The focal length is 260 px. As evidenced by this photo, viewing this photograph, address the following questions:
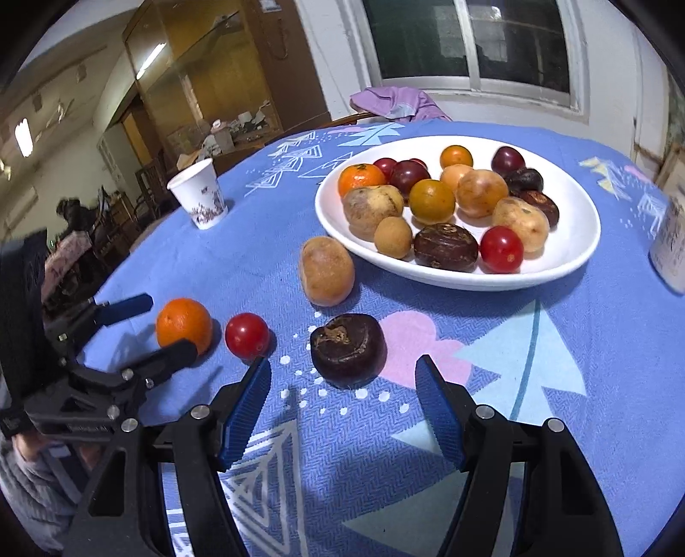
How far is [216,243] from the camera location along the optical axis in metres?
0.290

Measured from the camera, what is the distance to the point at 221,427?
70 mm

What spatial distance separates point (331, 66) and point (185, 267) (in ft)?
4.560

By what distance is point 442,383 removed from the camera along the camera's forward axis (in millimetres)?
93

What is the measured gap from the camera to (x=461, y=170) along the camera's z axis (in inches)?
8.06

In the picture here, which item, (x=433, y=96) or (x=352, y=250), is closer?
(x=352, y=250)

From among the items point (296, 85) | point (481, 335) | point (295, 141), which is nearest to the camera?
point (481, 335)

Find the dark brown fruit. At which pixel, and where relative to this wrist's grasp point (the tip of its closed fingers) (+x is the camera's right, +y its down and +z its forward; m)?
(347, 349), offset (0.001, -0.008, 0.000)

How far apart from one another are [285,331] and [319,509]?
0.116 m

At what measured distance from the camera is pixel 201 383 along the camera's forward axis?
161mm

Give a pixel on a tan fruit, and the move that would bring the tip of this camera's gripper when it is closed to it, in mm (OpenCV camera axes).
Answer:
(326, 271), offset (-11, -49, 22)

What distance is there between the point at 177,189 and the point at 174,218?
14.2 cm

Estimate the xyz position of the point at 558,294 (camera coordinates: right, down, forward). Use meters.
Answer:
(0.148, 0.001, 0.139)

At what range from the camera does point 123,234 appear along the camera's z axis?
2.458 m

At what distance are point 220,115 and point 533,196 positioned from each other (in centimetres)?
193.3

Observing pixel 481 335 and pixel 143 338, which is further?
pixel 143 338

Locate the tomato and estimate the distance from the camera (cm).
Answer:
(247,335), 15.1 cm

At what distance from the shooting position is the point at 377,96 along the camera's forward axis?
87.9 cm

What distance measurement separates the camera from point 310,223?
0.262 metres

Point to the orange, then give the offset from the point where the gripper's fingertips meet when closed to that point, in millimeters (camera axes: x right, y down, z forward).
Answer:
(184, 327), offset (-109, -13, 25)

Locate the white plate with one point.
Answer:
(573,249)

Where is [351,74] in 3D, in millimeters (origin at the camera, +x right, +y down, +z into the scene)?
(38, -1135, 1028)
